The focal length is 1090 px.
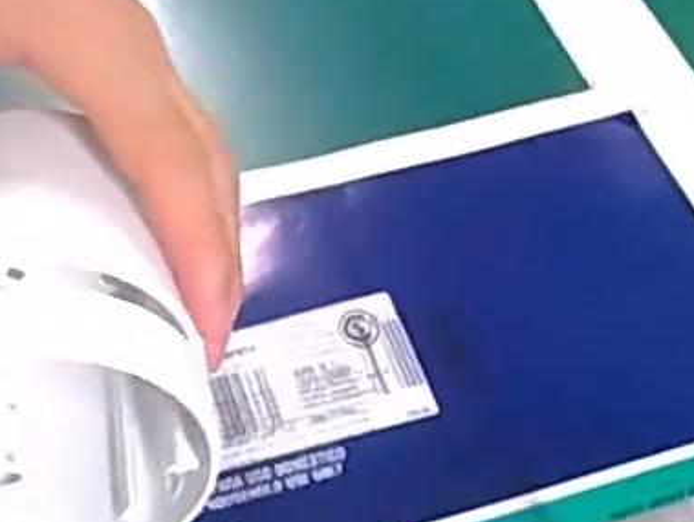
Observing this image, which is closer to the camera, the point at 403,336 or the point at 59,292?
the point at 59,292

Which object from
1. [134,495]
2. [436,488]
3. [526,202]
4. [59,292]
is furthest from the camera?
[526,202]

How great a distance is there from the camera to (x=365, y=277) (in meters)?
0.34

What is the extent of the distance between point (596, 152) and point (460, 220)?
2.14 inches

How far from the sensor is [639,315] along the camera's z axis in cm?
33.7

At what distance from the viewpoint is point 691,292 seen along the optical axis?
342 millimetres

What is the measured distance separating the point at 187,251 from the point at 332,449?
8.5 centimetres

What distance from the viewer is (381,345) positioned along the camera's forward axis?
1.072 feet

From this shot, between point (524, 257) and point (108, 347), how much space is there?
0.549 feet

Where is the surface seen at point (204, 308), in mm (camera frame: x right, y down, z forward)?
(-34, 11, 254)

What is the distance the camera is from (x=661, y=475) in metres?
0.30

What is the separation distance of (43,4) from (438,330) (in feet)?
0.50

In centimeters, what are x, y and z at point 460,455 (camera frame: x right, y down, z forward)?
(3.2, 5.5, 30.8)

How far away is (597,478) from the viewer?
0.30 m

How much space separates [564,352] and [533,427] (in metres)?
0.03

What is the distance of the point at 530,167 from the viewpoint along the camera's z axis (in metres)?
0.37

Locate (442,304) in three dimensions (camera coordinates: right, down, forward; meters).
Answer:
(0.029, 0.014, 0.337)

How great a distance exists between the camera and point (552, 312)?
1.102 ft

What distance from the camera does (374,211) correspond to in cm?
36.1

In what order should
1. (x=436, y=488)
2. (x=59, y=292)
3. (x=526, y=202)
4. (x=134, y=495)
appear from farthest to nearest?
(x=526, y=202) > (x=436, y=488) > (x=134, y=495) > (x=59, y=292)

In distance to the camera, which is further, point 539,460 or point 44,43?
point 539,460

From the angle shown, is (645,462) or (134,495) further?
(645,462)

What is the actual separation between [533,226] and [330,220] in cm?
6.5
